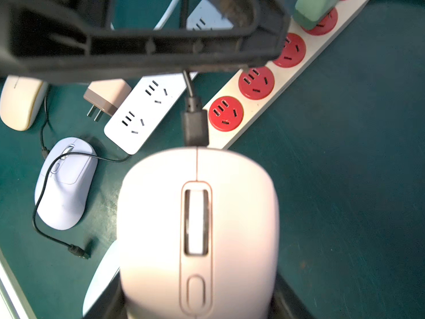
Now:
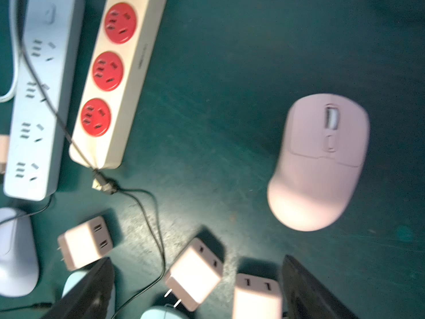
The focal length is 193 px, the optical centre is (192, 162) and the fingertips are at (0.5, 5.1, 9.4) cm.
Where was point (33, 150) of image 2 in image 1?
[148, 108]
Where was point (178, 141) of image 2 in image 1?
[280, 171]
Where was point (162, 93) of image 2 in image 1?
[283, 124]
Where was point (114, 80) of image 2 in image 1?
[260, 93]
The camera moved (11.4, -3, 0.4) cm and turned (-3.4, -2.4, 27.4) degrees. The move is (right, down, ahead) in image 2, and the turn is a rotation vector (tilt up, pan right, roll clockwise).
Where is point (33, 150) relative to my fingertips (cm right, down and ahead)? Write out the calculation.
Match in image 1: (148, 108)
Lens distortion: small
Corrected for the turn = (148, 108) rotated by (3.4, 2.4, -27.4) degrees = (133, 121)
Shift in x = 133 - 33 = 100 px
Pixels from centre = 133 - 192 = -59 px
Depth = (focal length * move right - pixels from centre * move ahead) / shift = (193 * 11.4 - (-59) * 0.4) / 100 = (2200.2 - (-23.6)) / 100 = 2223.8 / 100 = 22.2 cm
Right of the camera ≈ -18.4 cm
Down from the camera ≈ -1.2 cm
Offset = (right, down, depth) - fingertips = (-18.4, -1.2, 22.2) - (0.5, 5.1, 9.4) = (-18.9, -6.3, 12.8) cm
Is that point where the fingertips would close? no
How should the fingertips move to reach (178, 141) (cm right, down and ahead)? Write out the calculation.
Match in image 1: (280, 171)
Lens distortion: small
Corrected for the turn = (280, 171) rotated by (3.4, 2.4, -27.4) degrees = (282, 116)
Shift in x = 282 - 178 = 104 px
Pixels from centre = 282 - 192 = 90 px
Depth = (focal length * move right - pixels from centre * move ahead) / shift = (193 * 11.4 - 90 * 0.4) / 104 = (2200.2 - 36) / 104 = 2164.2 / 104 = 20.8 cm
Right of the camera ≈ -1.5 cm
Down from the camera ≈ -2.1 cm
Offset = (right, down, depth) - fingertips = (-1.5, -2.1, 20.8) - (0.5, 5.1, 9.4) = (-2.0, -7.2, 11.4) cm
Is that point where the fingertips would close? no
